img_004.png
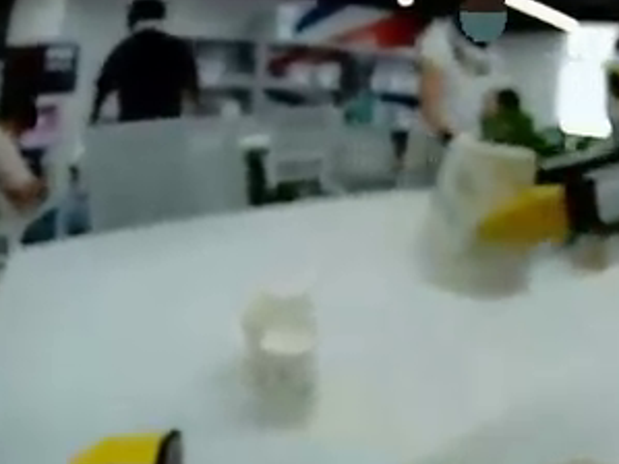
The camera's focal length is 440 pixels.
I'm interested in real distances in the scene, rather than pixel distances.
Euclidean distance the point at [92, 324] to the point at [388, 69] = 6.05 m
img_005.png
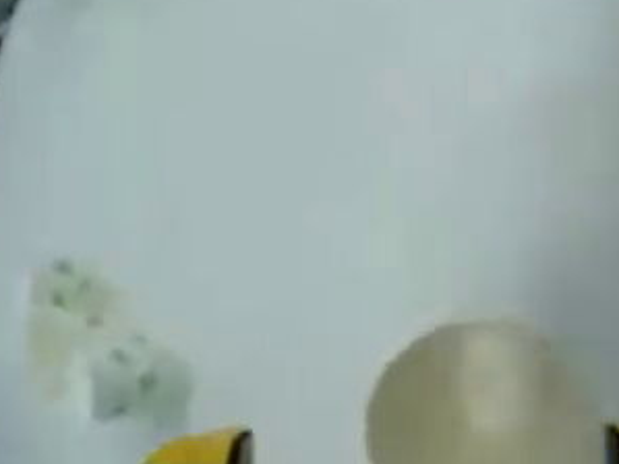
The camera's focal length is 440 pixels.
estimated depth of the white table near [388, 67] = 0.25 m
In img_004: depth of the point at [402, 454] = 0.36 m
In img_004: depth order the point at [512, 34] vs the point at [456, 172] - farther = The point at [512, 34]
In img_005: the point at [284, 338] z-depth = 0.27 m
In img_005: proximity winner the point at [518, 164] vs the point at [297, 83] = The point at [518, 164]
